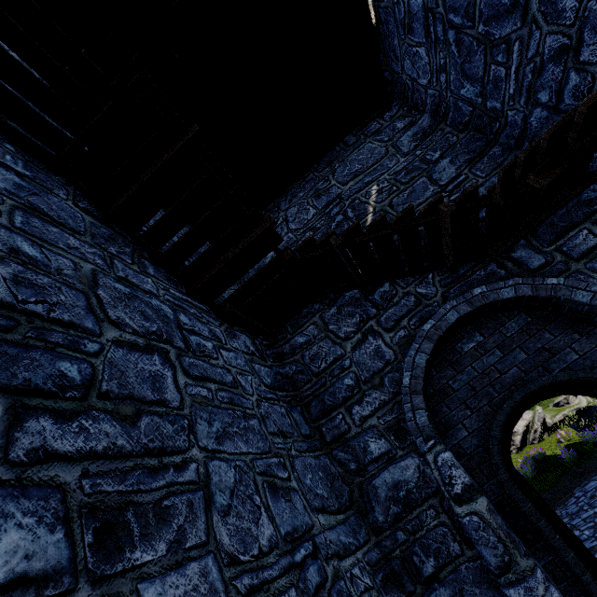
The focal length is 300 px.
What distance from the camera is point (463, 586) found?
355 cm

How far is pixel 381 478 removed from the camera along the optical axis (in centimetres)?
436

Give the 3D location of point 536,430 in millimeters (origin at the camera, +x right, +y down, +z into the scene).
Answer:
(12987, 7192, 16266)

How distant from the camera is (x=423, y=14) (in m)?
5.16

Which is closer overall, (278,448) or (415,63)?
(278,448)

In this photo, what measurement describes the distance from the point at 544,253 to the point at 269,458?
195 inches

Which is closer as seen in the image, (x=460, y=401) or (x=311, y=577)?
(x=311, y=577)

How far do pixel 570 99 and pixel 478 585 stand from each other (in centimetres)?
640

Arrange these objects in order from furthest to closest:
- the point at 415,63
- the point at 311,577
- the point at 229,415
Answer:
the point at 415,63
the point at 229,415
the point at 311,577

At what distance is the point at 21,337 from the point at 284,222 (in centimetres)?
606

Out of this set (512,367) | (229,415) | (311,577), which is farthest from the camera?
(512,367)

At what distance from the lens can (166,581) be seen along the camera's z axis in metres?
1.73

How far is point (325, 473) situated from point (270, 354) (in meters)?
2.26

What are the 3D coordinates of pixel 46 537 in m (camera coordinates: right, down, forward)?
(-1.22, 1.15, 1.44)

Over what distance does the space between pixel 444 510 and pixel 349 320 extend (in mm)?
3063

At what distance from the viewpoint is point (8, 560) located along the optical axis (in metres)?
1.29

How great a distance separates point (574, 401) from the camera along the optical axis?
57.0 feet

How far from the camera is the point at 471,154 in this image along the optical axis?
5.84 m

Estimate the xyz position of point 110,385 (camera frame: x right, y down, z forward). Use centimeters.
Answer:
(-147, 68, 234)

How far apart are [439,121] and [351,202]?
98.0 inches

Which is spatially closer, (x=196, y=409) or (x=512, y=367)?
(x=196, y=409)

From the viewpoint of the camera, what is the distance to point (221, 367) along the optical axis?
3996mm

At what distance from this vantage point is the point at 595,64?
3.66 metres
